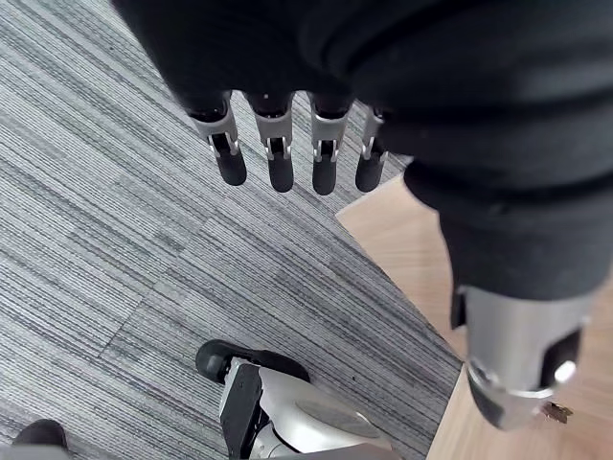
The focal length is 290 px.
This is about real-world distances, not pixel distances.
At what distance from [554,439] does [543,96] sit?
0.79 m

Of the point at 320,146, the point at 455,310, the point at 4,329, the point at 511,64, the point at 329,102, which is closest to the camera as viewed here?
the point at 511,64

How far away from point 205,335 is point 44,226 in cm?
28.1

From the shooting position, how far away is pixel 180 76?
0.07m

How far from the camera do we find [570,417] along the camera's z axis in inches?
17.52

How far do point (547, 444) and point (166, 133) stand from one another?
35.45 inches

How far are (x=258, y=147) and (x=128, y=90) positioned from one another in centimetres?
22.4

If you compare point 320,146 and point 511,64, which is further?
point 320,146

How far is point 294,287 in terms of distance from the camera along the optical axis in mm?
516

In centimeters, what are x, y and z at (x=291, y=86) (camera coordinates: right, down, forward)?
(-0.6, -3.6, 7.0)

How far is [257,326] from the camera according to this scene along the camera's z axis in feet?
1.60

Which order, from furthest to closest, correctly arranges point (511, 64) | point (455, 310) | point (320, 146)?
point (320, 146)
point (455, 310)
point (511, 64)

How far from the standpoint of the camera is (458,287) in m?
0.06

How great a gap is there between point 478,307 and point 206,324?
475mm

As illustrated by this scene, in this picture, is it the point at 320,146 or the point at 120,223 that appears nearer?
the point at 320,146

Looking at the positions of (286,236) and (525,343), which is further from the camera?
(286,236)

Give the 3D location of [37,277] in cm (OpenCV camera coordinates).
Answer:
(-39.3, 5.5, 40.9)

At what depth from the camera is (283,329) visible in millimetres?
500

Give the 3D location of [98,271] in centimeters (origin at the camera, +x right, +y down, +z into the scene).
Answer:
(-32.3, 4.9, 43.2)

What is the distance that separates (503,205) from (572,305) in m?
0.02

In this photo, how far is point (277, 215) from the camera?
527mm

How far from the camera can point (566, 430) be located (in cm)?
49.8

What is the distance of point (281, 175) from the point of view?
0.17 metres
